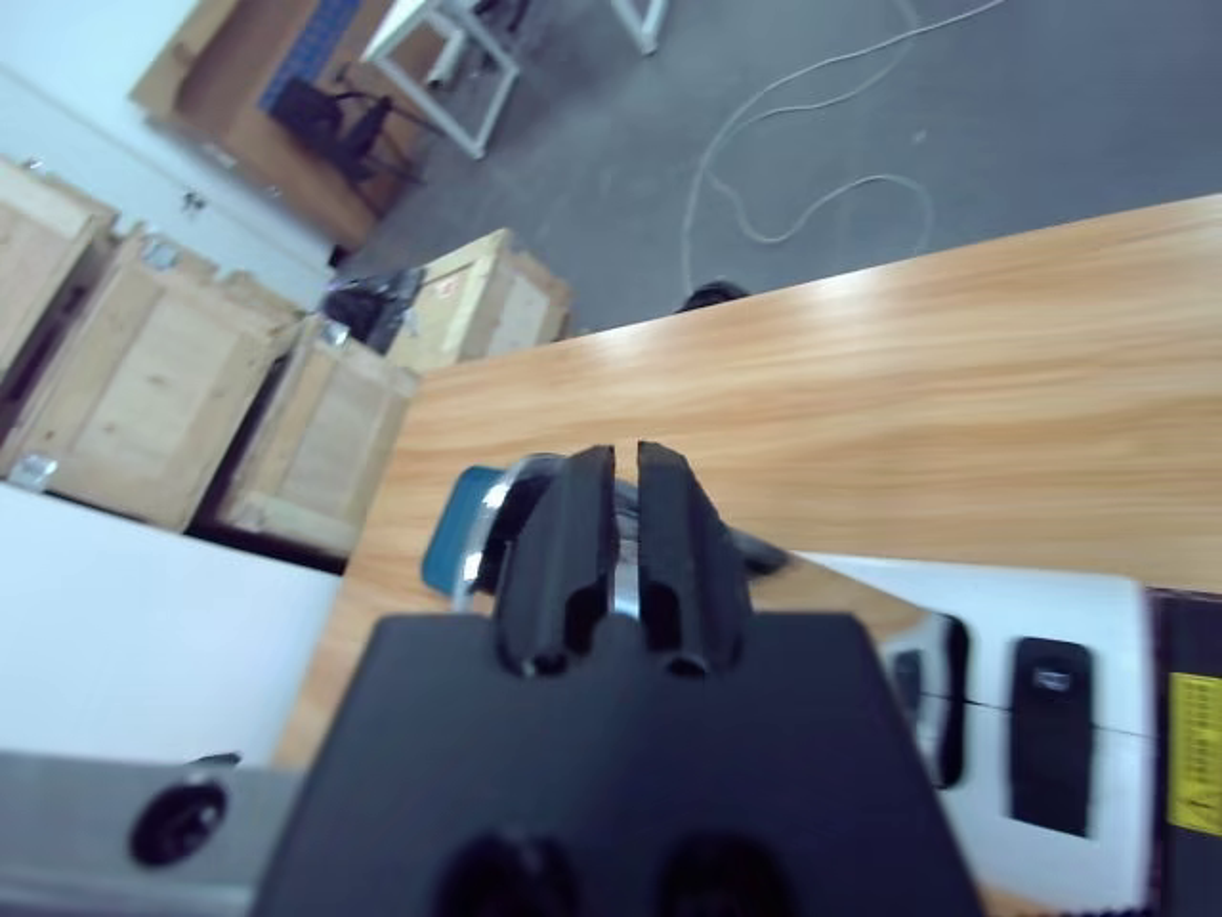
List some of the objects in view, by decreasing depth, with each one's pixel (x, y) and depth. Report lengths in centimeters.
- black office chair: [308, 113]; 338.1 cm
- wooden crate: [487, 297]; 157.0 cm
- wooden crate: [308, 470]; 103.5 cm
- wooden crate: [146, 394]; 89.1 cm
- wooden crate: [54, 239]; 83.3 cm
- white table: [121, 639]; 70.7 cm

